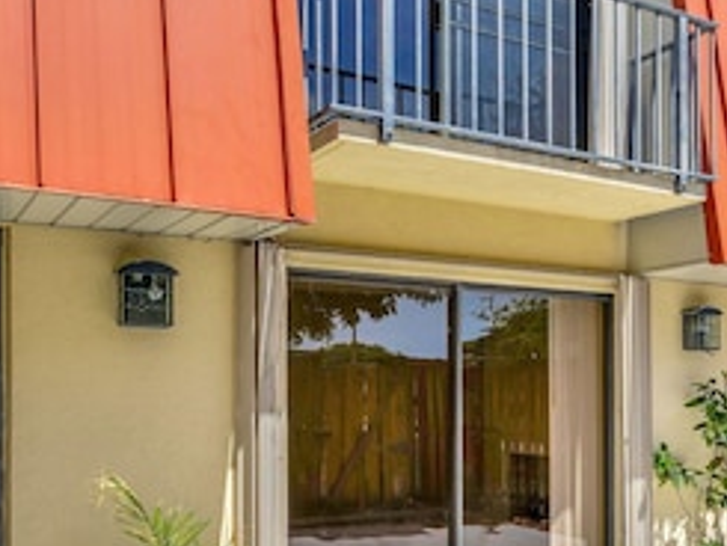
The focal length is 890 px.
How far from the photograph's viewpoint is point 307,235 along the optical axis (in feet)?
17.2

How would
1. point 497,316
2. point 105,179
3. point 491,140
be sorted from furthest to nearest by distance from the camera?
1. point 497,316
2. point 491,140
3. point 105,179

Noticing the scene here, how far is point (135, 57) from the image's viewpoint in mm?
4289

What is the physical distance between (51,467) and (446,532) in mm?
2503

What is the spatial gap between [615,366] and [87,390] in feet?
11.9

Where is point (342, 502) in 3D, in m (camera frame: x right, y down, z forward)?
(-0.13, 1.48, 5.63)

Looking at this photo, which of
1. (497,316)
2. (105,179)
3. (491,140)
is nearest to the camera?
(105,179)

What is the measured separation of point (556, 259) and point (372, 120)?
80.8 inches

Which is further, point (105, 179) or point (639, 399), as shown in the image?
point (639, 399)

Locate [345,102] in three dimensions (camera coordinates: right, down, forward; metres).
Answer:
(-0.09, -1.01, 5.60)

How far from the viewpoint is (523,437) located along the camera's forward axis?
239 inches

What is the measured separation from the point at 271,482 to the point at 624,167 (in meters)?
2.78

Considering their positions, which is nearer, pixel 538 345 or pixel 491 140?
pixel 491 140

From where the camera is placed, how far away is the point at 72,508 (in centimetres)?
455

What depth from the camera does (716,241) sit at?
5659 mm

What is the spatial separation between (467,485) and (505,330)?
110cm

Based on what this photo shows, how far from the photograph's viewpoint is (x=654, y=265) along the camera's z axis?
6.19 metres

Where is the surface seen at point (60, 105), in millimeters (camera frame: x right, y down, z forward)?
(-1279, -696, 4083)

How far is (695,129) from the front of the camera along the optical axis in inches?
229

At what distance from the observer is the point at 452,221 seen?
18.8ft

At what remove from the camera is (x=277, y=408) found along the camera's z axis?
197 inches

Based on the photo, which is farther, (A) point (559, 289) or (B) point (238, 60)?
(A) point (559, 289)

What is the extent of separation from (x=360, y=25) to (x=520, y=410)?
2720 mm
